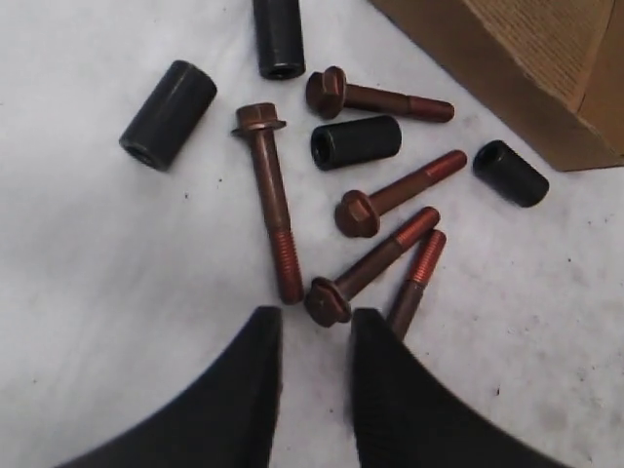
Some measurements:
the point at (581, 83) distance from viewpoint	27 cm
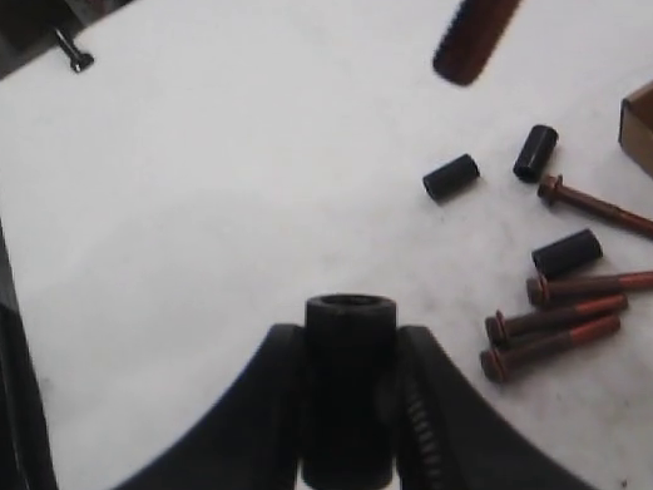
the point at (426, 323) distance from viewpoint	36 cm
